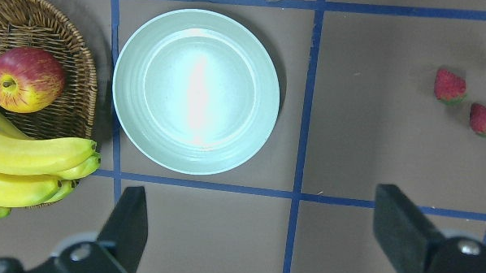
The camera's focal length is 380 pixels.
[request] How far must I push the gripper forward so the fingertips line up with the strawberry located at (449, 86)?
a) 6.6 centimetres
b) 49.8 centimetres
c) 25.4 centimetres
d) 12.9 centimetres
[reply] c
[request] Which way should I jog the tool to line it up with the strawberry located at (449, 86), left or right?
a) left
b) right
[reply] b
